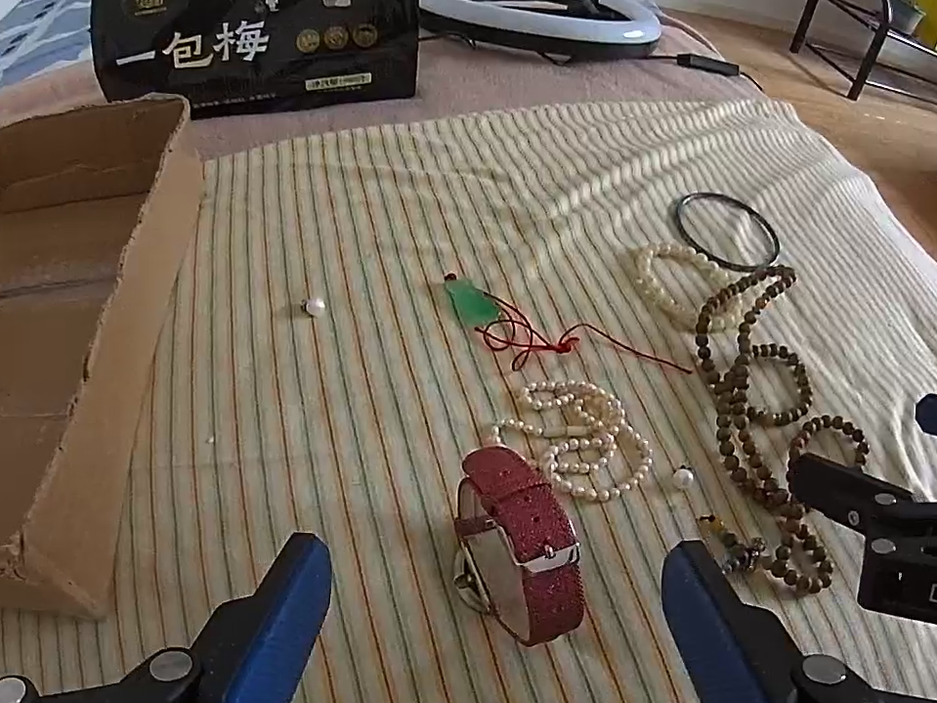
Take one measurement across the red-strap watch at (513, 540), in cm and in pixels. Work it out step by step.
Actual span ≈ 6.3 cm
Edge pixels: (500, 446), (529, 646)
Apparent span = √((529 − 500)² + (646 − 446)²) = 202 px
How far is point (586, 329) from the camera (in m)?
0.28
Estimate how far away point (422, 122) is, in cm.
36.6
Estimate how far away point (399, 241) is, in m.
0.30
